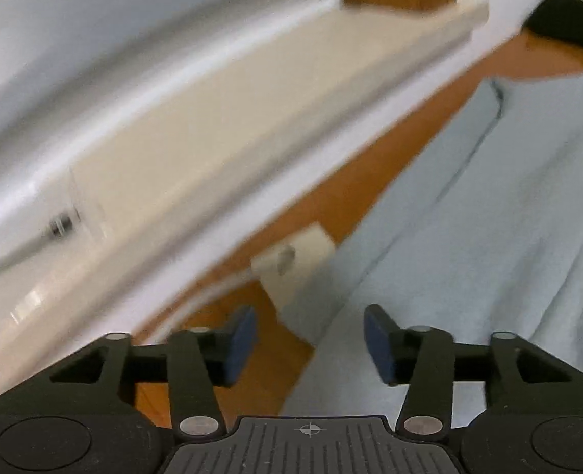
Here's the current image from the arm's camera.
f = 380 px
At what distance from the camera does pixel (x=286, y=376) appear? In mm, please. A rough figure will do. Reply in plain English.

251 millimeters from the camera.

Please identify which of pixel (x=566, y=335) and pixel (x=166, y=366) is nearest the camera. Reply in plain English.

Pixel (x=166, y=366), by the look of it.

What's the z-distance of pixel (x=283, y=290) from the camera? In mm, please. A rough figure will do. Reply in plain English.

Roughly 294 millimeters.

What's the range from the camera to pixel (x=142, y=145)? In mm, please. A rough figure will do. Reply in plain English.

Its depth is about 270 millimeters.

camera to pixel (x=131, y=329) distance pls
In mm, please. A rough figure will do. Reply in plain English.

Pixel (x=131, y=329) sits about 294 millimeters away.

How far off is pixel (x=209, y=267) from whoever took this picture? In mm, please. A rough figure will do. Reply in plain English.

Somewhere near 322 millimeters.

